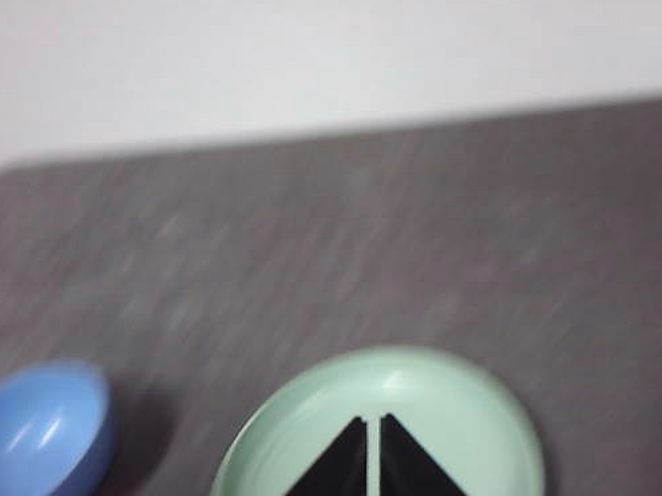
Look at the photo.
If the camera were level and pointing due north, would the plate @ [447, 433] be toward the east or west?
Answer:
east
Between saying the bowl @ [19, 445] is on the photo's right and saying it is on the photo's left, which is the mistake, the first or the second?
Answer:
the first
